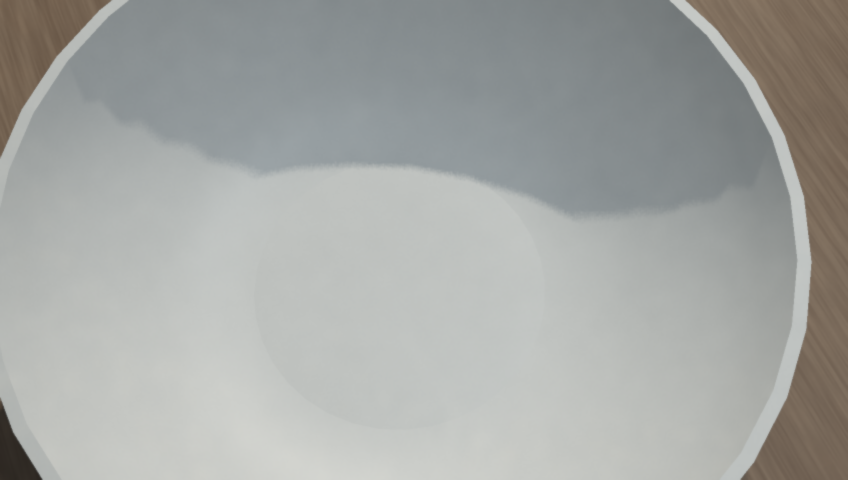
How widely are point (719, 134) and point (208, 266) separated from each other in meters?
0.13

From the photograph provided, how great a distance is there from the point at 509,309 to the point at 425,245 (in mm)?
28

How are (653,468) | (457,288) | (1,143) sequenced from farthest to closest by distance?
(1,143), (457,288), (653,468)

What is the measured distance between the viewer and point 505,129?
11.67 inches

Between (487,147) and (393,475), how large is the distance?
9.3cm

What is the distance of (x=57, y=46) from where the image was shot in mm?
317

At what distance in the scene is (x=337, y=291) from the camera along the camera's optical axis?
280mm

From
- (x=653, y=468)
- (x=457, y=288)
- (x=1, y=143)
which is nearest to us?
(x=653, y=468)

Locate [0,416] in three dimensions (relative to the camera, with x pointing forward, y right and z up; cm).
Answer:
(27.1, -10.5, -4.4)

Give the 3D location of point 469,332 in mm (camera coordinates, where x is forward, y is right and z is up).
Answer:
(275, 11, -23)

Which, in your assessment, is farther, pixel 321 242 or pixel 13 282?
pixel 321 242

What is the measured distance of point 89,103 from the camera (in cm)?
26.7

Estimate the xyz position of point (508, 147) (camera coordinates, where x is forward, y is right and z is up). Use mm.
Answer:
(296, 23, 25)

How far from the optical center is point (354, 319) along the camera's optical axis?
277 millimetres

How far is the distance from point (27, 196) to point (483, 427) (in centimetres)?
12.0

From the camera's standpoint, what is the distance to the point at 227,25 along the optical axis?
286mm

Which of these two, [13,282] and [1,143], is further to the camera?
[1,143]

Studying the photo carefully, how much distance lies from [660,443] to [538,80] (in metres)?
0.10

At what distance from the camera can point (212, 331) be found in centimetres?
27.5

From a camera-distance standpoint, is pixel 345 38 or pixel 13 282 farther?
pixel 345 38

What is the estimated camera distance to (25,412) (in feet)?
0.73

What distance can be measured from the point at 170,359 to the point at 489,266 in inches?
3.29

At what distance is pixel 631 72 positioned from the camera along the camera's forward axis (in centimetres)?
28.0
